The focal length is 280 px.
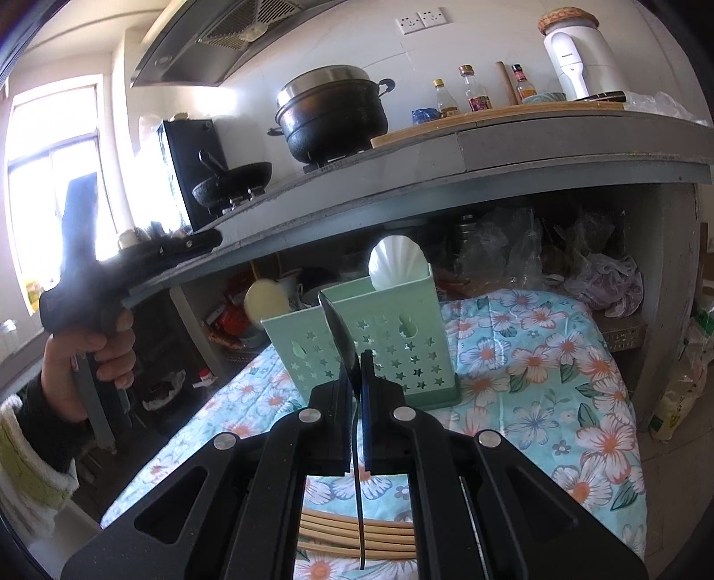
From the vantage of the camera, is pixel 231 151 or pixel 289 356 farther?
pixel 231 151

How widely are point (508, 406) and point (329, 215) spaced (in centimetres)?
36.8

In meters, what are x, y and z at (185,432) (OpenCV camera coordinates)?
(-0.257, 0.210, 0.324)

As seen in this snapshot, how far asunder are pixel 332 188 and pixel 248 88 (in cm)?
103.9

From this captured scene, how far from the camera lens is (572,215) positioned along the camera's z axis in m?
0.486

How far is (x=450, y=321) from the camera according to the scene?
40.2 centimetres

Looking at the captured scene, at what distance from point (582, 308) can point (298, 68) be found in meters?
1.205

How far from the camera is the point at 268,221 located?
0.481 meters

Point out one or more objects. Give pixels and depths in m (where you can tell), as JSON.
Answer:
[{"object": "mint-green utensil caddy", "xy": [402, 353], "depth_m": 0.250}, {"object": "cloth", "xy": [536, 357], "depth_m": 0.257}, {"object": "cream spoon", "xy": [268, 300], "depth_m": 0.307}, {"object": "white shell-shaped spoon", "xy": [395, 268], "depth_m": 0.269}, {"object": "dark metal spoon", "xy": [339, 330]}]

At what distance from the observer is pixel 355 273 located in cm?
90.5

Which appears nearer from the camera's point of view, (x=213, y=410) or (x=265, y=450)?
(x=265, y=450)

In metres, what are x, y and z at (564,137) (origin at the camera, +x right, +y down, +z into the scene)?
(0.274, -0.204, 0.231)

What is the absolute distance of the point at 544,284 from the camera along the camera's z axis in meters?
0.509

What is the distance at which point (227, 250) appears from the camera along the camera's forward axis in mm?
564

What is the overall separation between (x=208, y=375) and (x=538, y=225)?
1081 mm

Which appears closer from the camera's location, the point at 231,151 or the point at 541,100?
the point at 541,100

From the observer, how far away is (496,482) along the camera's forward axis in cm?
4.7

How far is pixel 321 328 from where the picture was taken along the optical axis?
259 millimetres
